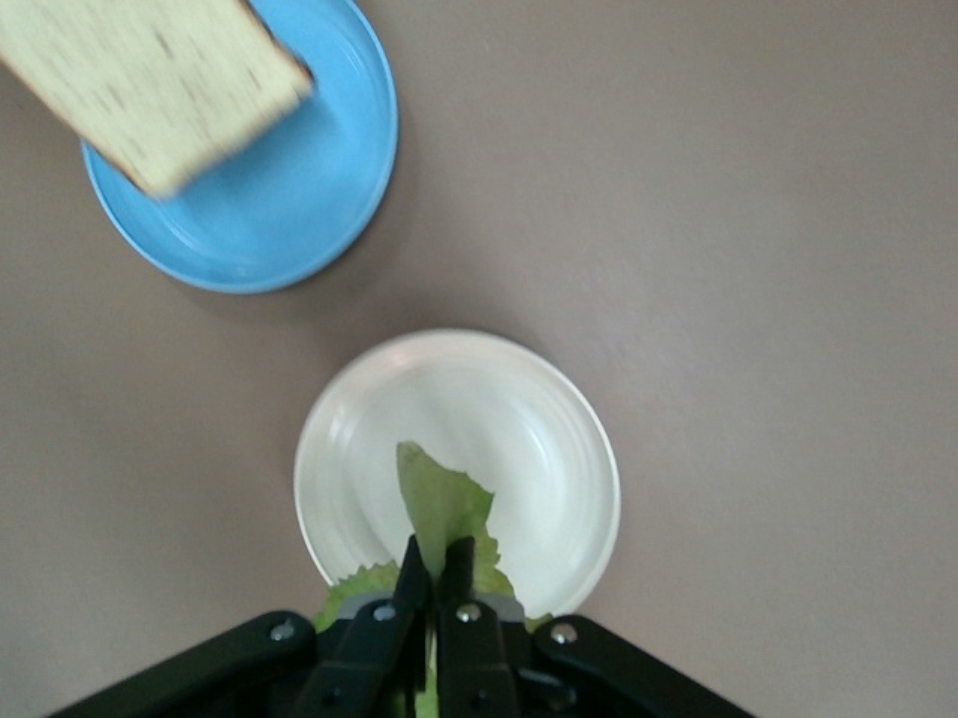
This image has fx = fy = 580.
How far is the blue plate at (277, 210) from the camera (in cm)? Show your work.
Real size: about 19.0 cm
Edge pixels: (145, 256), (384, 53)
Apparent size = sqrt((384 - 145)^2 + (256 - 53)^2) = 314 px
Distance = focal length * real size / apparent size = 580 * 19.0 / 314 = 35.1 cm
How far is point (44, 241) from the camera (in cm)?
38.8
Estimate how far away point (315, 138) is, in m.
0.354
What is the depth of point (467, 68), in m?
0.351
